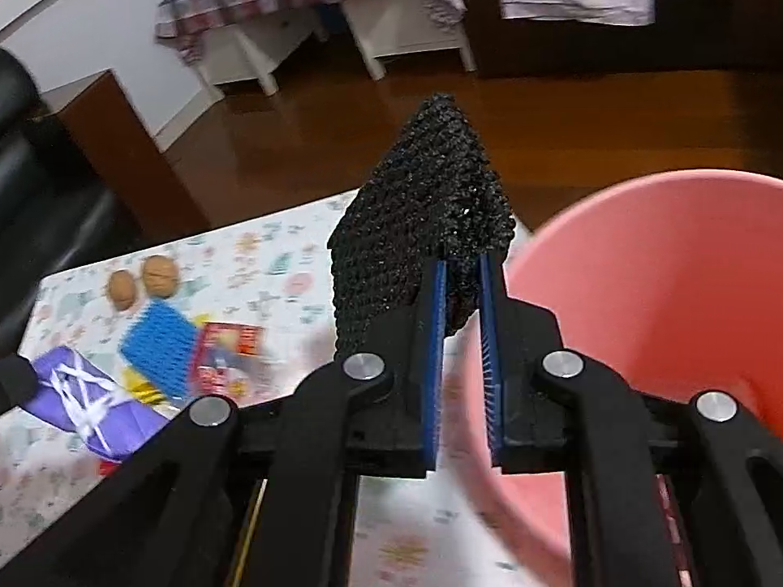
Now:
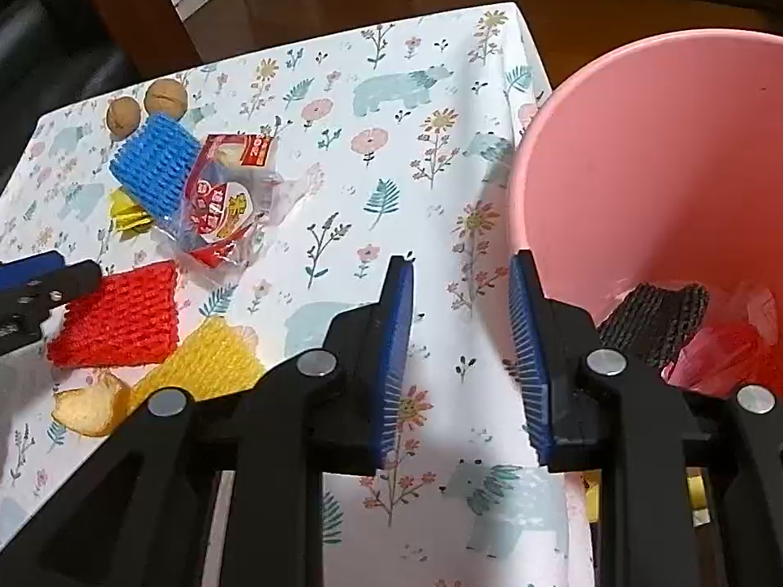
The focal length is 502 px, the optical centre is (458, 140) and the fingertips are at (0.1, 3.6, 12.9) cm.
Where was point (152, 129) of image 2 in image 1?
[153, 316]
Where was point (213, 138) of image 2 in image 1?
[208, 325]
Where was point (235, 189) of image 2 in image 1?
[234, 374]
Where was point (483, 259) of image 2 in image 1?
[455, 427]
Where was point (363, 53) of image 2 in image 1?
[334, 225]
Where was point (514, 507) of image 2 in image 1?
out of view
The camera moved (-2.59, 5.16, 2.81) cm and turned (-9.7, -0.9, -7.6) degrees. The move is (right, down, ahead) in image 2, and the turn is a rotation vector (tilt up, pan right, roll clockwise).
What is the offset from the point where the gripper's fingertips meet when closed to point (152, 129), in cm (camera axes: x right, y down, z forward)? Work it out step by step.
Same point in image 1: (153, 316)
Lens distortion: too large to triangulate
Depth ≈ 28.5 cm
Right of the camera ≈ -20.1 cm
Down from the camera ≈ -0.7 cm
Offset = (right, down, depth) − fingertips = (-20.1, -0.7, 28.5) − (0.1, 3.6, 12.9) = (-20.2, -4.3, 15.6) cm
Between the fingers? no
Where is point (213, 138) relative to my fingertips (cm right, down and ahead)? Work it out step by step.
Same point in image 1: (208, 325)
Lens distortion: too large to triangulate
Depth ≈ 27.2 cm
Right of the camera ≈ -14.5 cm
Down from the camera ≈ -0.1 cm
Offset = (right, down, depth) − fingertips = (-14.5, -0.1, 27.2) − (0.1, 3.6, 12.9) = (-14.6, -3.7, 14.3) cm
Between the fingers? no
